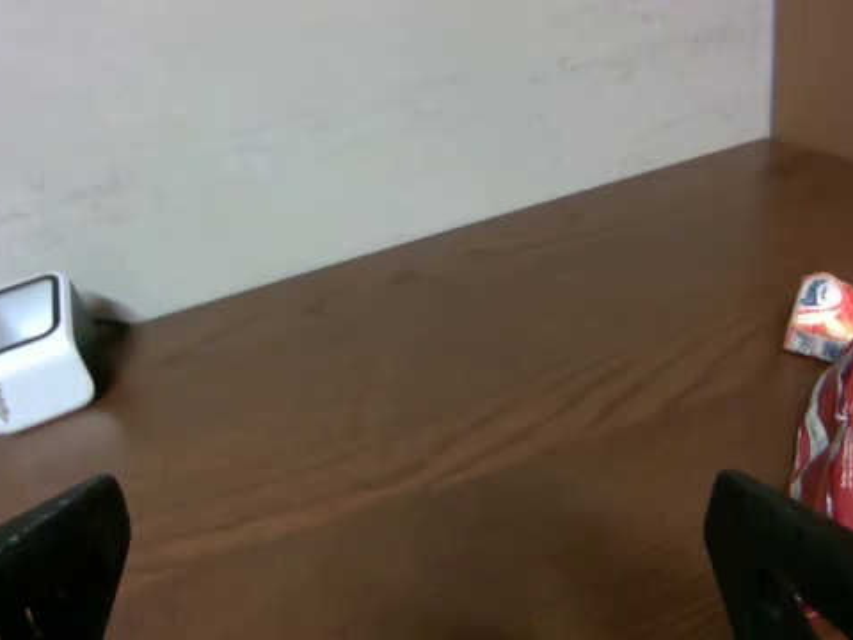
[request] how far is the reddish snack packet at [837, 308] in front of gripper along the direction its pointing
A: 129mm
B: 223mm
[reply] B
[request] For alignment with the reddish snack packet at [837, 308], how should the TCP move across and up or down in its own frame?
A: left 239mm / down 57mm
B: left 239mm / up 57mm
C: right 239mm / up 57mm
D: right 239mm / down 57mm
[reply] D
